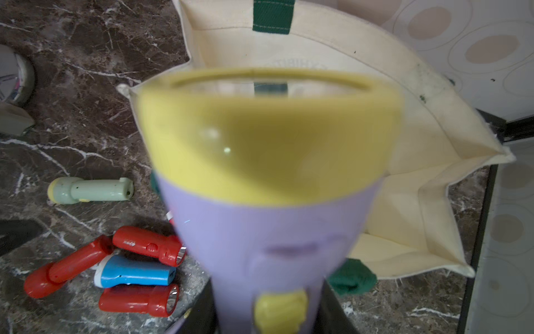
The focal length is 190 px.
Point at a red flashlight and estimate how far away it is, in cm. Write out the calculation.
Location: (138, 240)
Opposite edges: (116, 230), (184, 255)
Apparent span = sqrt((184 - 116)**2 + (255 - 230)**2) = 72 px
Real span ~ 12.6 cm
Depth = focal length * real span / apparent span = 190 * 12.6 / 72 = 33.2 cm
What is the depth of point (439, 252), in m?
0.14
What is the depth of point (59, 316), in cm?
33.8
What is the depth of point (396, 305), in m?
0.35
